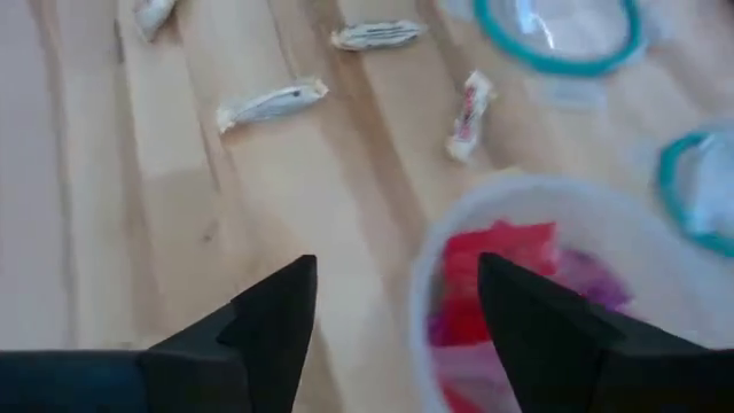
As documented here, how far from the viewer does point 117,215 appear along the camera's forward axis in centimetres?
23.8

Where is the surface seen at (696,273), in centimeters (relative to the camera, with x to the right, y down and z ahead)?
(24.5, 4.9, 27.2)

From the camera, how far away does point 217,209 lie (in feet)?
0.81

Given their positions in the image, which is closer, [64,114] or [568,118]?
[64,114]

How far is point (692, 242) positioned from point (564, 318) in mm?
299

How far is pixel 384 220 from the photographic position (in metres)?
0.26

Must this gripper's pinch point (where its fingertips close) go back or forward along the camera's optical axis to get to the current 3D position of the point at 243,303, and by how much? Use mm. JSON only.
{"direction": "back", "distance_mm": 36}

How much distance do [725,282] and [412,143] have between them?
0.827 ft

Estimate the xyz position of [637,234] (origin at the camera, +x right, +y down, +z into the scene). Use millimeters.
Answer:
(205, 20, 278)

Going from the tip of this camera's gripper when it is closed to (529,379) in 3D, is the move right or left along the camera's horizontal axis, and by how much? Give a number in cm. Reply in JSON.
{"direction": "right", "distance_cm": 2.5}

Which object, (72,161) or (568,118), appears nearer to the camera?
(72,161)

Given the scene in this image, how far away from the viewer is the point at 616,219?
11.03 inches

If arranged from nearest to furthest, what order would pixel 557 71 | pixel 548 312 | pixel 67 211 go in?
1. pixel 548 312
2. pixel 67 211
3. pixel 557 71

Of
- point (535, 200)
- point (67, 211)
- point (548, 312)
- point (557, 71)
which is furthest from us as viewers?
point (557, 71)

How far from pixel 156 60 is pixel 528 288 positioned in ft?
1.01

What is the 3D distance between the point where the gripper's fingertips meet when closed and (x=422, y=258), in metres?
0.14

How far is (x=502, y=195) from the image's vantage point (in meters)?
0.28

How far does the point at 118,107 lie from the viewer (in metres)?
0.27

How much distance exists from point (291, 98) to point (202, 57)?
0.08 m

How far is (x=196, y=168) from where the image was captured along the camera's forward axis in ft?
0.84

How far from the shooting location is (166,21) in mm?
297

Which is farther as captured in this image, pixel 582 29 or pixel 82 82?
pixel 582 29

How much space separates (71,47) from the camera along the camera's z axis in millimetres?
278

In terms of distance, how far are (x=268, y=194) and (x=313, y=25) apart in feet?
0.51

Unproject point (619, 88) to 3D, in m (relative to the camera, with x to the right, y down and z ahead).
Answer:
(0.227, -0.105, 0.328)

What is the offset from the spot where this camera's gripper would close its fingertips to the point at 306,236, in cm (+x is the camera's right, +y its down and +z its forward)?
(-4.9, 0.1, 13.8)

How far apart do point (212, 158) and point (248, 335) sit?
22.3 cm
